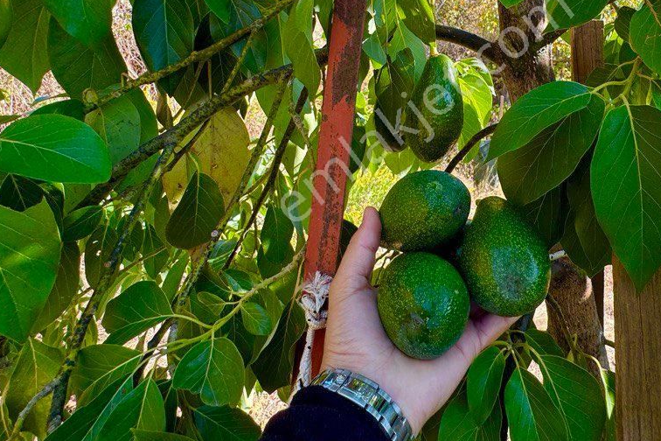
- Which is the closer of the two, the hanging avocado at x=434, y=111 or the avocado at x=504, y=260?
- Closer: the avocado
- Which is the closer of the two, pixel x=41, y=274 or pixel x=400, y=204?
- Closer: pixel x=41, y=274
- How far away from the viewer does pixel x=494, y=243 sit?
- Around 530 millimeters.
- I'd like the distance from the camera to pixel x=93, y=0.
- About 568 millimeters from the camera.
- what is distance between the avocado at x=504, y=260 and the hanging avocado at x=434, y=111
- Best guess: 171 millimeters.
